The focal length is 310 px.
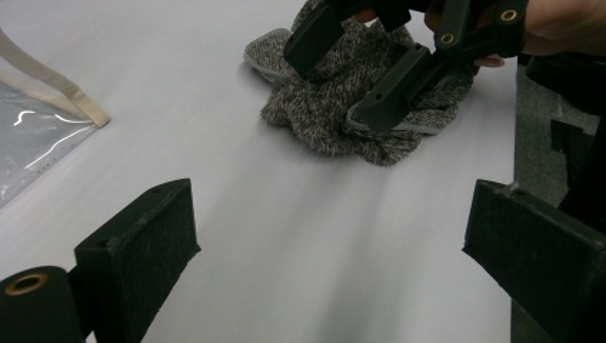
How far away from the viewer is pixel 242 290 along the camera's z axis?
167mm

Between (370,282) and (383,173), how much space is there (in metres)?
0.076

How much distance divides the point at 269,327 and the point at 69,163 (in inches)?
6.72

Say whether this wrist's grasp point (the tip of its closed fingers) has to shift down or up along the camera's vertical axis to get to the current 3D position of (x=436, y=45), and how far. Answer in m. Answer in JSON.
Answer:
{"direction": "up", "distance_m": 0.064}

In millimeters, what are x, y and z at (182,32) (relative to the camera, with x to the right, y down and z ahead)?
(-115, -133, 296)

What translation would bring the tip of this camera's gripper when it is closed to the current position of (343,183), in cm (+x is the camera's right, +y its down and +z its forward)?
(1.8, 0.2, 9.6)

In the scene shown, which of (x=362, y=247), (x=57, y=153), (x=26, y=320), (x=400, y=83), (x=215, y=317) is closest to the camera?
(x=26, y=320)

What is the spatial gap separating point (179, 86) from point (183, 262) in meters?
0.204

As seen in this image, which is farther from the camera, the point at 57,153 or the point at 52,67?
the point at 52,67

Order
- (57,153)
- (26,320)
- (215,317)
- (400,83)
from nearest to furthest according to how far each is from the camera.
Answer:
(26,320) < (400,83) < (215,317) < (57,153)

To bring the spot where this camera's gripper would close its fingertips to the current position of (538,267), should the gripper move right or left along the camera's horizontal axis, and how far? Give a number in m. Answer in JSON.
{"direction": "right", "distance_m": 0.044}

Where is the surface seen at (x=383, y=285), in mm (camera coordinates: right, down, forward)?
(46, 64, 172)

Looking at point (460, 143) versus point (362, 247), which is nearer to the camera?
point (362, 247)

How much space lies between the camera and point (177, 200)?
0.082 m

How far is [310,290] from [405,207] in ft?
0.266

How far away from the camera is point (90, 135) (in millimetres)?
221

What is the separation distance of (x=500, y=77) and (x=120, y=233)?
32.4cm

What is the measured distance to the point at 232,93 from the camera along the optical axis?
0.252m

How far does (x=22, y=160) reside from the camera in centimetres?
20.5

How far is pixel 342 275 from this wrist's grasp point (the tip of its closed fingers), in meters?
0.082

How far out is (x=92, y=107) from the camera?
0.711ft

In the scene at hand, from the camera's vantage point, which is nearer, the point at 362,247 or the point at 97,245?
the point at 97,245

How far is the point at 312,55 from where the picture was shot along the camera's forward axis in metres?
0.189

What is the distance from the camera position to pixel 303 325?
159mm

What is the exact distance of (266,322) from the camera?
0.159m

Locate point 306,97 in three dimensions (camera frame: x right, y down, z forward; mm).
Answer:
(3, -47, 201)

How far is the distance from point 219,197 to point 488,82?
0.253 metres
